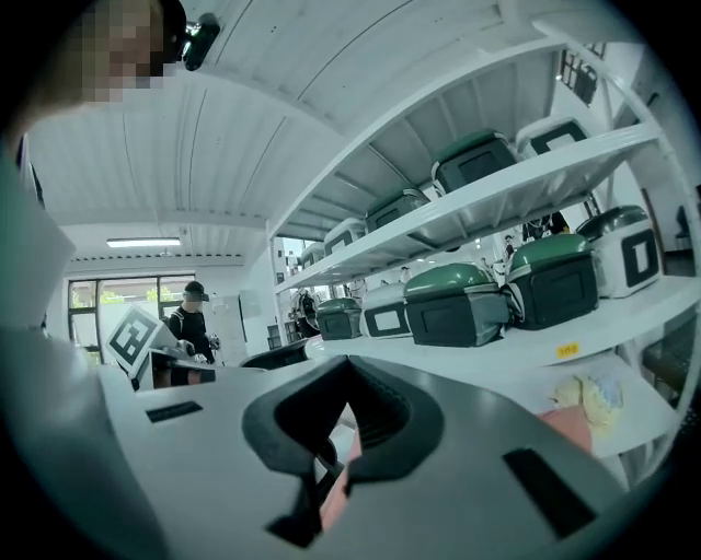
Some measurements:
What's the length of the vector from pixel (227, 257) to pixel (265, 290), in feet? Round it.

4 feet

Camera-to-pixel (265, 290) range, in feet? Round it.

13 feet

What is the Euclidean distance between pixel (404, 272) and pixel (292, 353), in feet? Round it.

15 feet

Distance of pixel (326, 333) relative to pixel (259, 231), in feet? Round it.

8 feet

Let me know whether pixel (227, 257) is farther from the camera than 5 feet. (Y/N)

Y

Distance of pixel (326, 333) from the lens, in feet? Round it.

3 feet

